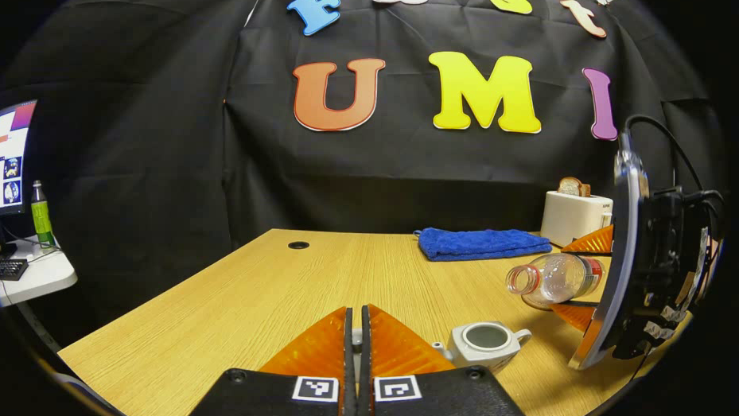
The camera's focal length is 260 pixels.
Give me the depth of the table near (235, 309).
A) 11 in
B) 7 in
A
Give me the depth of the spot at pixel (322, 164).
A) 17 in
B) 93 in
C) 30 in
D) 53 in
C
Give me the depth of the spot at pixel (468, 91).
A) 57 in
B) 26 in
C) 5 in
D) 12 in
B
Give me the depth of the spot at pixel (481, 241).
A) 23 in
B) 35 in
A
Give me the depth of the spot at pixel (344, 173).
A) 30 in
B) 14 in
A
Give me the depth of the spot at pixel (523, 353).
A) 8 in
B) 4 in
A
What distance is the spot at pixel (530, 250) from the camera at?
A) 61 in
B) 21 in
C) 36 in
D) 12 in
B
